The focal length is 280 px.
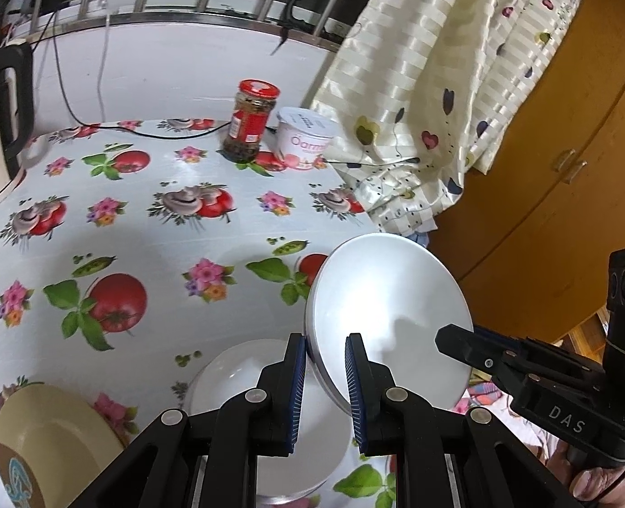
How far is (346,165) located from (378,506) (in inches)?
26.36

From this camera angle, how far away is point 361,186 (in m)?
0.63

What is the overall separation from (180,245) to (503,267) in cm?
96.8

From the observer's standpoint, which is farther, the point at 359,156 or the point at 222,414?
the point at 359,156

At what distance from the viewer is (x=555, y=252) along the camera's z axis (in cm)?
62.8

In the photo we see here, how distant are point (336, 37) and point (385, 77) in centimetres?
21.6

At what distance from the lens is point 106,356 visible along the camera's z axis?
0.19 metres

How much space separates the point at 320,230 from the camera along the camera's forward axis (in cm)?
40.2

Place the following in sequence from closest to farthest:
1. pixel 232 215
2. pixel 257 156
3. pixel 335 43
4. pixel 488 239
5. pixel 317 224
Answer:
pixel 232 215 → pixel 317 224 → pixel 257 156 → pixel 335 43 → pixel 488 239

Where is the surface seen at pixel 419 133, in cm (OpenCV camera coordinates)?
(27.3, -31.8, 63.1)

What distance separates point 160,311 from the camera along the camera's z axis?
0.24 m

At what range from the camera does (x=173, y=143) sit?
422 millimetres

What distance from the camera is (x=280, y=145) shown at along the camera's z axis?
46.7 centimetres

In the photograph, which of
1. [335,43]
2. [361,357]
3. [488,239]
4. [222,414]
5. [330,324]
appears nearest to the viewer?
[222,414]

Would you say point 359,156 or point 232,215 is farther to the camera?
point 359,156

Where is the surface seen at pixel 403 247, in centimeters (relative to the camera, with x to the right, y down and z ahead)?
(5.8, -0.4, 17.0)

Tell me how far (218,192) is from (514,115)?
0.98 meters

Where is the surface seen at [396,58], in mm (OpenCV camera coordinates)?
(172, -422, 462)

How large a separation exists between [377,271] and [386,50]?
1.842 feet

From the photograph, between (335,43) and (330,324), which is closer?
(330,324)

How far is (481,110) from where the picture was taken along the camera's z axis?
679mm

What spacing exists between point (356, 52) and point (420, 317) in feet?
1.99

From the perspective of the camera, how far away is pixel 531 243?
0.70 metres
